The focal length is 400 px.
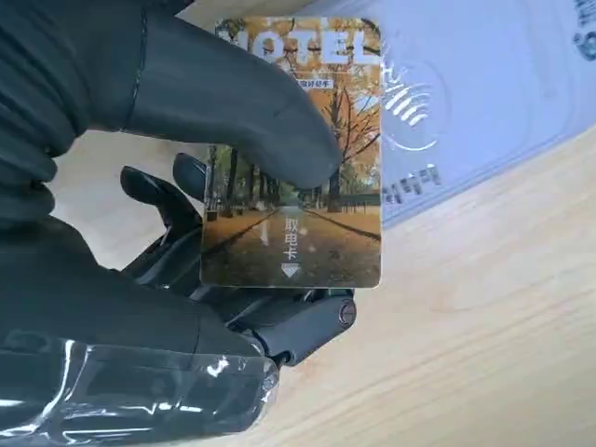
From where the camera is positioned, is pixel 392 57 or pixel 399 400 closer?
pixel 392 57

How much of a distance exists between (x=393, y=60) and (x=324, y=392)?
7.31 inches

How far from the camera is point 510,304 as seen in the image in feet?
0.690

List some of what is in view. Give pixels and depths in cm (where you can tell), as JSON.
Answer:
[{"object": "white card sensor", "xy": [491, 103], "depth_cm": 12.9}, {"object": "hotel card", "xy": [323, 234]}]

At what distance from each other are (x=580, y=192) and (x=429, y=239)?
0.245 feet

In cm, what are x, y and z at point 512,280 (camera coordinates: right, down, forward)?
(11.3, 3.0, 20.3)

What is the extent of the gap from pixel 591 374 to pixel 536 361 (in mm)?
45

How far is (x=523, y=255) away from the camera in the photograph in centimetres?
19.5

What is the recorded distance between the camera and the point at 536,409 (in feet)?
0.829

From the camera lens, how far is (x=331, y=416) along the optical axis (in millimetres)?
244

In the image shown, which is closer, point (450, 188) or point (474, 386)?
point (450, 188)

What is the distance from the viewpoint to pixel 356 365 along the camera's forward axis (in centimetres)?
22.5

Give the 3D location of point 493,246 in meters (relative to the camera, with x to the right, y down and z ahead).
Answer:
(0.097, 0.011, 0.192)

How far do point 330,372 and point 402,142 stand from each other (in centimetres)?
14.5

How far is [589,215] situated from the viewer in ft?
0.611

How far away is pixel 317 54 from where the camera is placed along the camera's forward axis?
0.390ft

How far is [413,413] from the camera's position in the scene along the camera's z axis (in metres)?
0.248
